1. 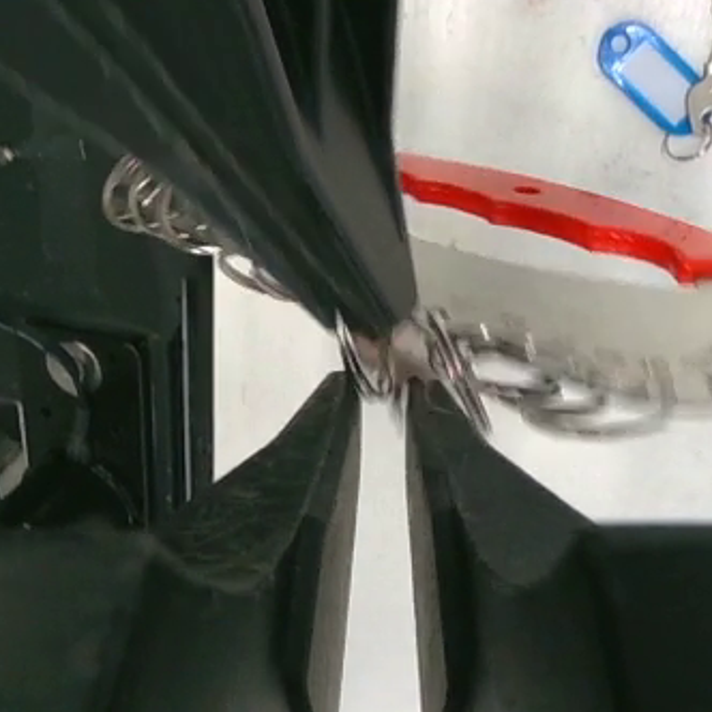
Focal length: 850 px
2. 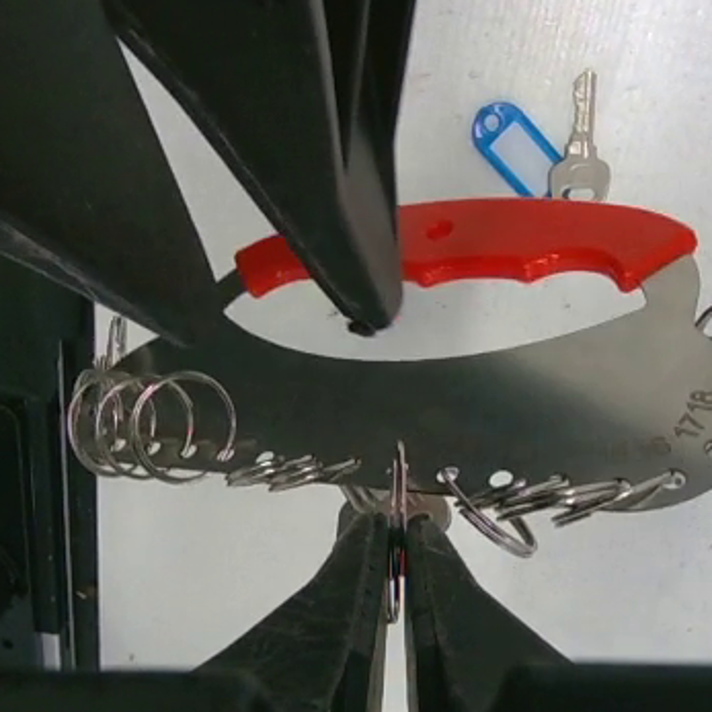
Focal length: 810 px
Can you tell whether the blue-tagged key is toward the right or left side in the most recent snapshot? right
